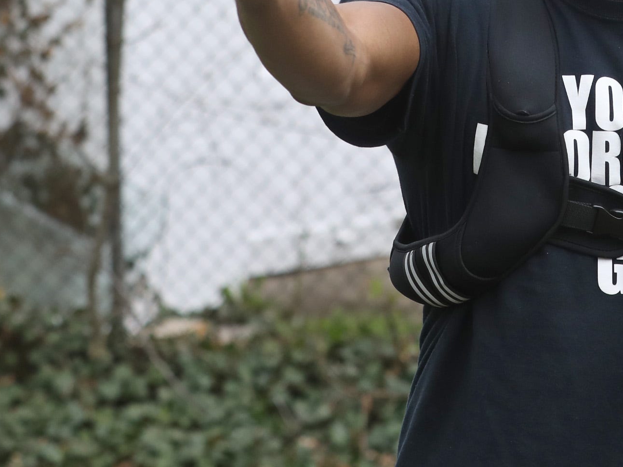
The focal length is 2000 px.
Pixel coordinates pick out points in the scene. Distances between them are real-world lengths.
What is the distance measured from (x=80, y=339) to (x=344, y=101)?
5.08 meters

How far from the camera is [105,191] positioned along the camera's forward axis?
757 centimetres

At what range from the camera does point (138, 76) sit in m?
7.96

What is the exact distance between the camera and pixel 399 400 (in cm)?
712

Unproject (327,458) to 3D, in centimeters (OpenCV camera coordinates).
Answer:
(6, 77, 698)

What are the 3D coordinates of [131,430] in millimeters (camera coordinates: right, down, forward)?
(-619, 684, 7157)

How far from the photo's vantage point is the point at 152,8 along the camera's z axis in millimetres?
7942

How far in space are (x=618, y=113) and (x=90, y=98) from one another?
5395 millimetres

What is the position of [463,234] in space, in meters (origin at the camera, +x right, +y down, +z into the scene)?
(0.20, 0.00, 2.65)

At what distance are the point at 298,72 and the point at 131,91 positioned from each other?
5574 millimetres

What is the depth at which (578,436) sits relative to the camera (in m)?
2.64

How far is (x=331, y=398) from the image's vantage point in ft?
23.6

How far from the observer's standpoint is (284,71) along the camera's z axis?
8.08 feet

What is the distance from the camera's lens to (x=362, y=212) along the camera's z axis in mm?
8832

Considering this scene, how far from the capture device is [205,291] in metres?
8.21

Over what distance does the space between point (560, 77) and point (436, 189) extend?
24cm

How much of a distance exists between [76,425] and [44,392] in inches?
10.7
